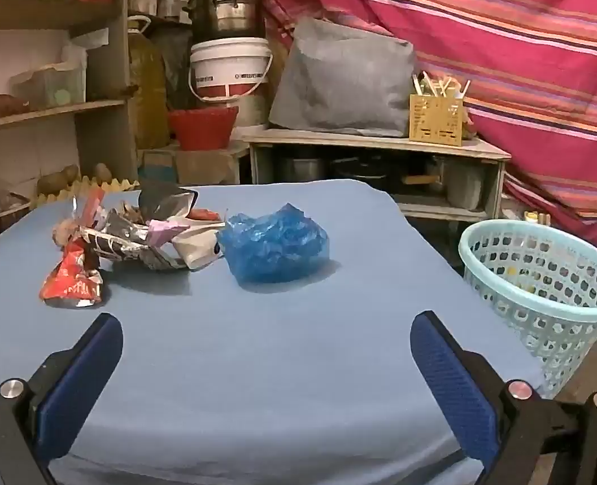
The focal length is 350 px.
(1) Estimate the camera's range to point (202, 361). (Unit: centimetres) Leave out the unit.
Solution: 25
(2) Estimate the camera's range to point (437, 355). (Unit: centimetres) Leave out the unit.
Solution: 9
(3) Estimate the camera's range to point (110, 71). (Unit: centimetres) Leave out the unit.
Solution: 86
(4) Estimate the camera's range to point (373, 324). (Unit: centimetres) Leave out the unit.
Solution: 29
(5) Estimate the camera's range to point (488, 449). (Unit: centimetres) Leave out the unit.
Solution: 6
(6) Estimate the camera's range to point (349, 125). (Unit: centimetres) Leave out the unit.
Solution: 101
